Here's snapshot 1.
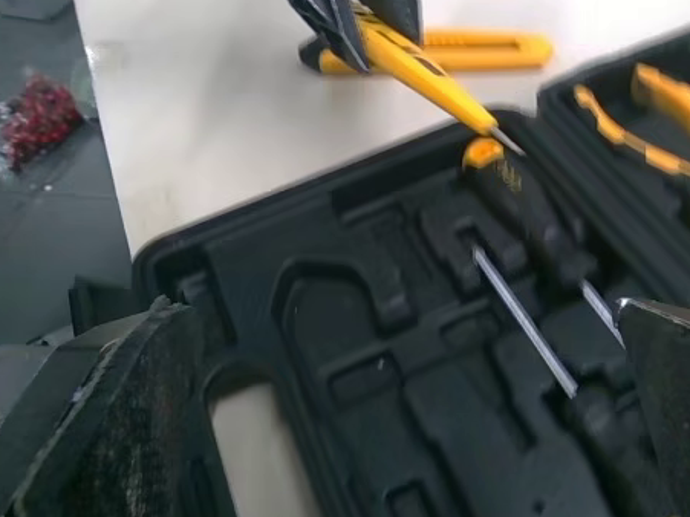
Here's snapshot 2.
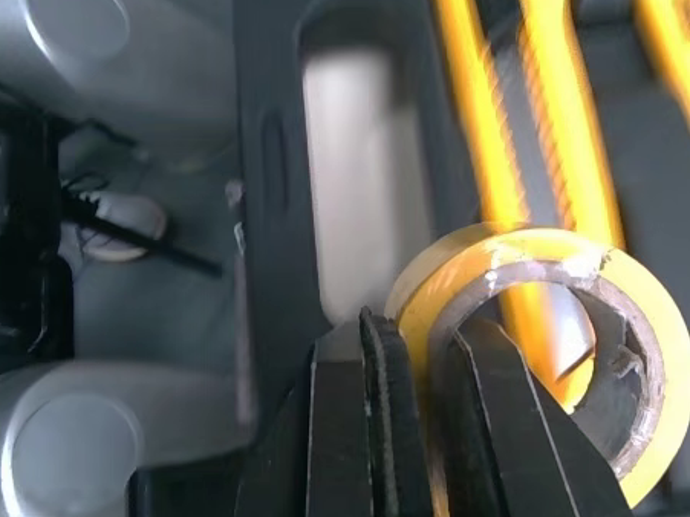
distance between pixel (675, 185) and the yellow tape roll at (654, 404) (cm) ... 6.8
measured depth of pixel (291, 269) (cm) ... 13.1
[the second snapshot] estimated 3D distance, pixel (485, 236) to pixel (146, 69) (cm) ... 31.8
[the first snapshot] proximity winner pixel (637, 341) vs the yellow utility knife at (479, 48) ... pixel (637, 341)
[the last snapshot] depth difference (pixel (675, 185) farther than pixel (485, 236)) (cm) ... 4.6
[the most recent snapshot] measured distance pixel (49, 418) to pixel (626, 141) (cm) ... 25.4
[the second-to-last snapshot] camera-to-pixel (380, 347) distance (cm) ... 23.9
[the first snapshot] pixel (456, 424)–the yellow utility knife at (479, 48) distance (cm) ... 22.8
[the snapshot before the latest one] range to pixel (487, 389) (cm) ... 21.6
